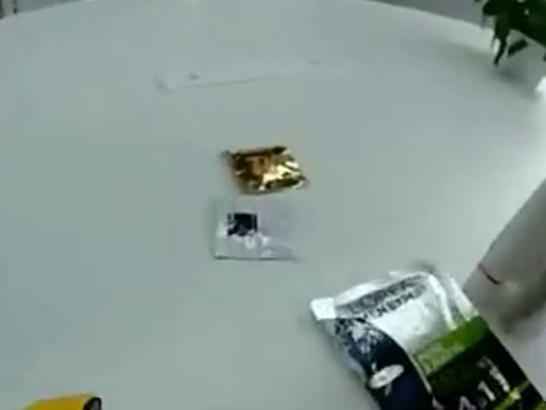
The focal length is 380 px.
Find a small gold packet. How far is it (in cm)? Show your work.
Location: (262, 170)
Edges: (234, 173), (299, 165)
Apparent span = √((299 − 234)² + (173 − 165)²) = 65 px
Actual span ≈ 6.1 cm
Depth = focal length × actual span ÷ apparent span = 380 × 6.1 ÷ 65 = 35.7 cm
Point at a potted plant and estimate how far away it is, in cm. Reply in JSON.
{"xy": [541, 25], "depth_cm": 68.9}
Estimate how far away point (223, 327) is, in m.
0.220
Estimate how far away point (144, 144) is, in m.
0.318
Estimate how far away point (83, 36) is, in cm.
47.6
